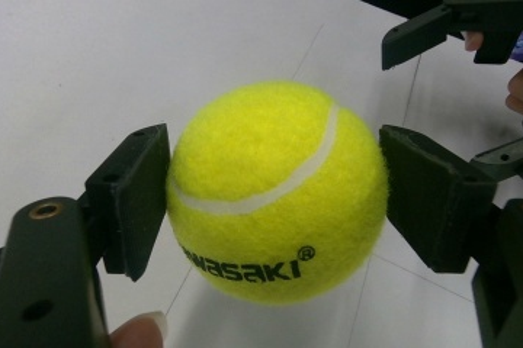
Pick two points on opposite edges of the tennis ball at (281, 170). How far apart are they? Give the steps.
Actual span ≈ 5.4 cm
Edge pixels: (249, 300), (303, 86)
Apparent span = √((303 - 249)² + (300 - 86)²) = 221 px
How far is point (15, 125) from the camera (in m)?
0.192
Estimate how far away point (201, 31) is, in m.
0.263
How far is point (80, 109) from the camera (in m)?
0.206
